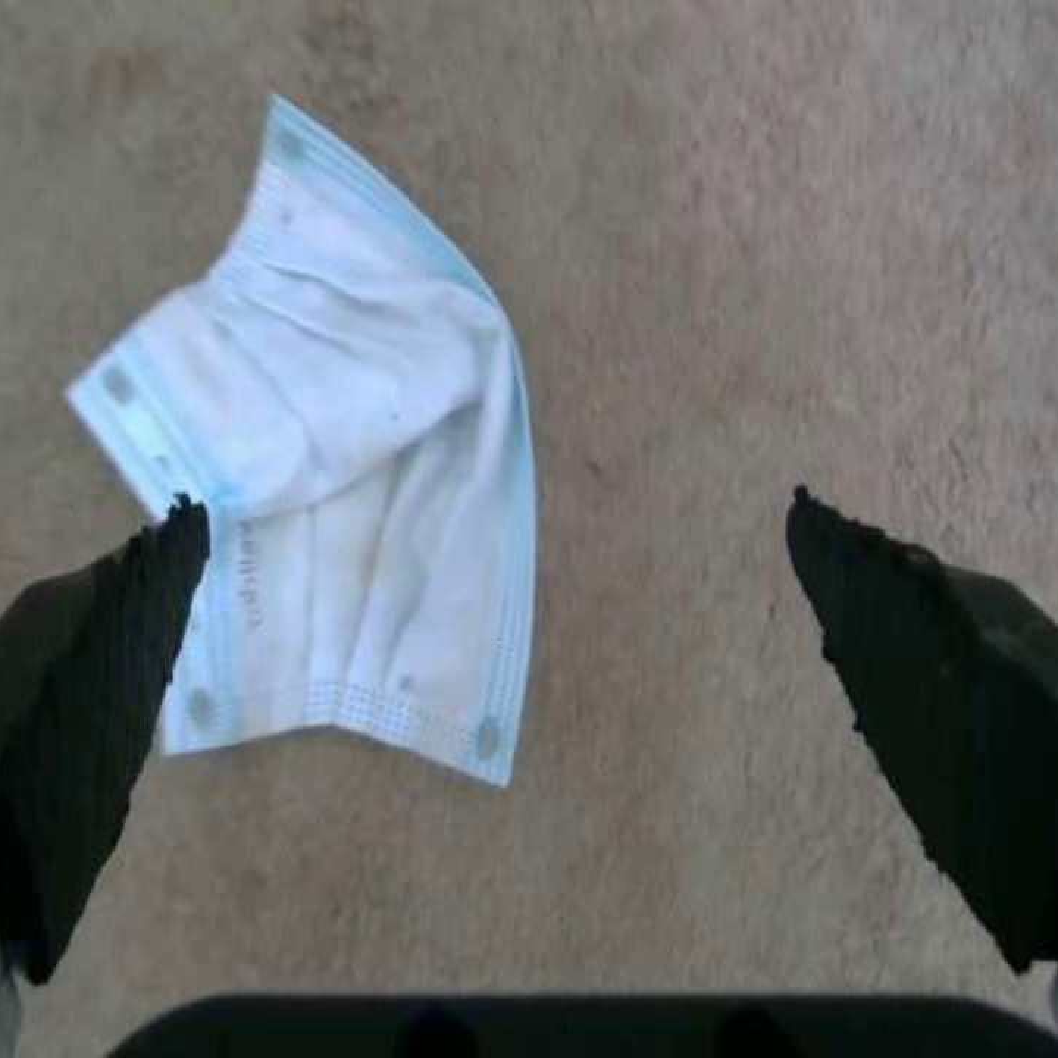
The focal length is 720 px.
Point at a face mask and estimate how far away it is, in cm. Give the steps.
Pixel: (328, 391)
Opposite edges: (95, 433), (529, 445)
Apparent span = √((529 - 95)² + (445 - 433)²) = 434 px
Physical span ≈ 10.8 cm
Depth = focal length × physical span / apparent span = 720 × 10.8 / 434 = 17.9 cm
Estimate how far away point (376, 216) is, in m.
0.191
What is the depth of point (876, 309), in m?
0.240
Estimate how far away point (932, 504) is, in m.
0.239
